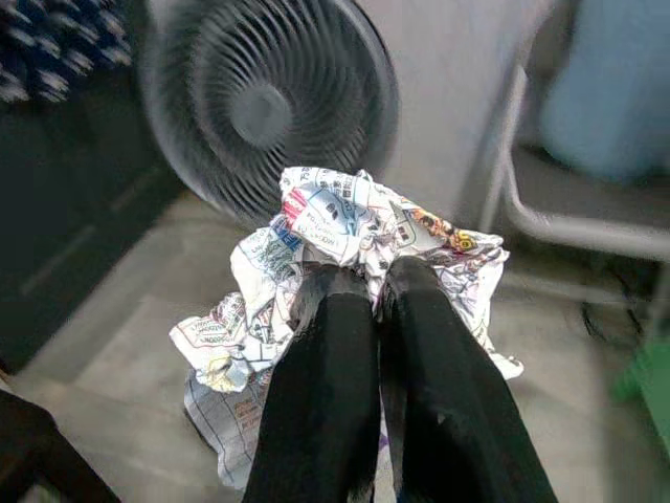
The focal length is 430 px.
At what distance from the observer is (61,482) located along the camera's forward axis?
19.12 inches

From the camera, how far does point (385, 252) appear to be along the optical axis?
0.293ft

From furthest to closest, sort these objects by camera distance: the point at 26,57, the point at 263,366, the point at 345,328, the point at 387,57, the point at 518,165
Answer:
the point at 518,165 → the point at 26,57 → the point at 387,57 → the point at 263,366 → the point at 345,328

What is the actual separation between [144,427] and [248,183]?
2.104 ft

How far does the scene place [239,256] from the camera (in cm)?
9.8

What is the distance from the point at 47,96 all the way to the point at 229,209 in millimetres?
545

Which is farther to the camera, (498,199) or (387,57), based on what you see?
(498,199)

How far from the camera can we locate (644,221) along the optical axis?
76.7 centimetres

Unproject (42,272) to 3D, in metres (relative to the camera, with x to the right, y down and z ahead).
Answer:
(-0.638, 0.053, 0.924)

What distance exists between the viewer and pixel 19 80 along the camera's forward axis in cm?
77.4

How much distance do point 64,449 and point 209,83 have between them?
16.99 inches

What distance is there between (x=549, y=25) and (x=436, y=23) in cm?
23.6

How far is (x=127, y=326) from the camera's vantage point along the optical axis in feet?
3.312

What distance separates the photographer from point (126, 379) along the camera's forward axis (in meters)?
0.913

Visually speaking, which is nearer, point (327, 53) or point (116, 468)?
point (327, 53)

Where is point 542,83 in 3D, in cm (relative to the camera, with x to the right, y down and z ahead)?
(44.1, -34.9, 89.5)

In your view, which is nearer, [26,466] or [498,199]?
[26,466]

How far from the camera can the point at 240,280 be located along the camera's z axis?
0.098 meters

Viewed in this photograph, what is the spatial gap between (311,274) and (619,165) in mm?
972

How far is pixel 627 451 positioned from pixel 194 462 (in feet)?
2.726

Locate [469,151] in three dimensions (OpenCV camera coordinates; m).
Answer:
(0.355, -0.255, 1.118)

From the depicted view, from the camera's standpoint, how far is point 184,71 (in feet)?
1.391

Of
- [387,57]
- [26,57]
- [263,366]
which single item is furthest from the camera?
[26,57]
